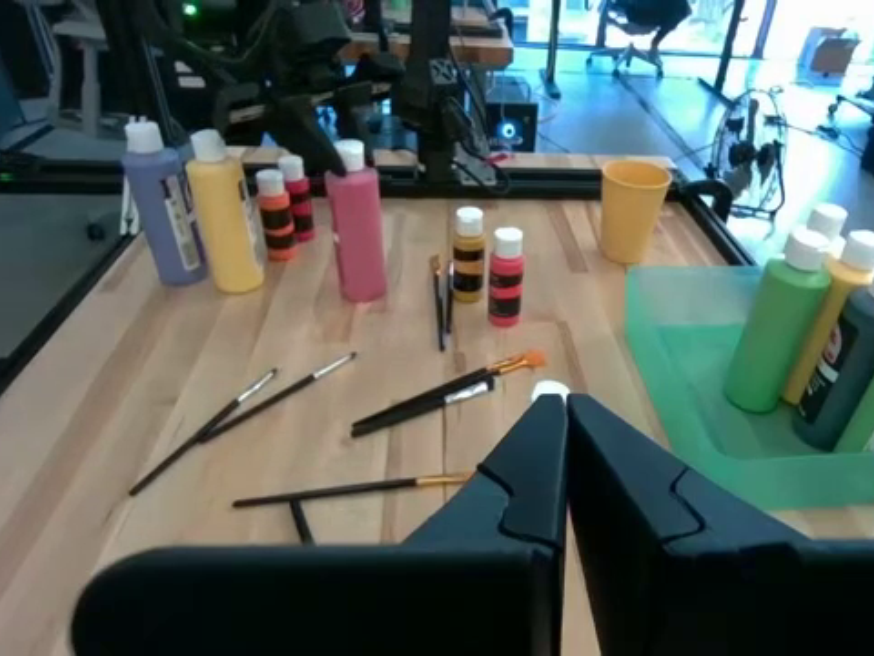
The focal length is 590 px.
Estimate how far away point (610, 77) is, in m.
4.613
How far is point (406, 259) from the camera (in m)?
0.698
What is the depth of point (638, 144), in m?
3.353
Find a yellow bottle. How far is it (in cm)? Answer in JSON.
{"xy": [853, 266], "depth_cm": 46.0}
